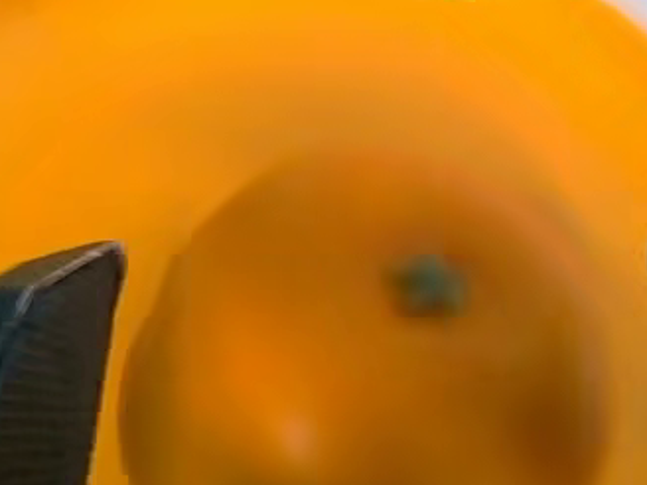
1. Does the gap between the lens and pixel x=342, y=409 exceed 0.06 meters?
Yes
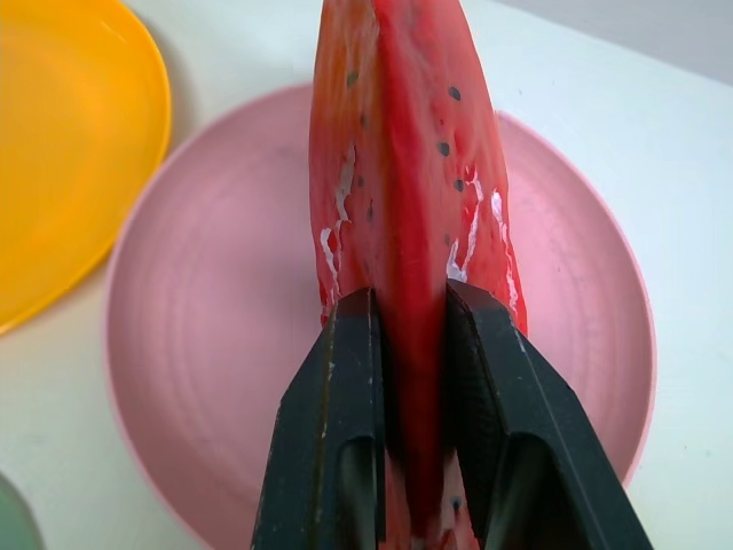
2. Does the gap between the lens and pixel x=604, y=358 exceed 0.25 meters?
No
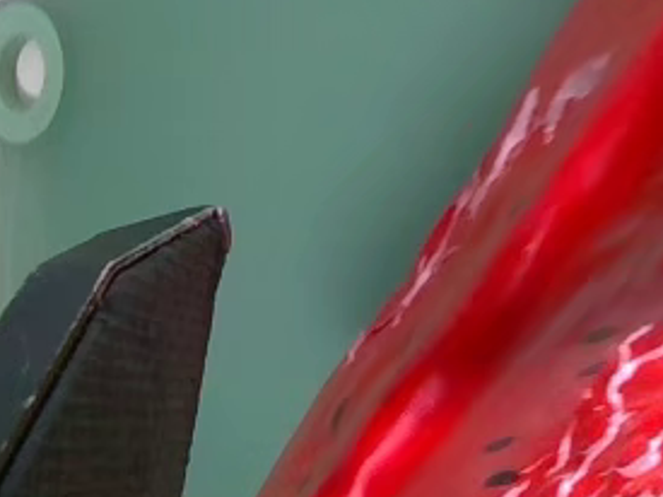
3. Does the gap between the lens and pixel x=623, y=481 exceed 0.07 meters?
Yes
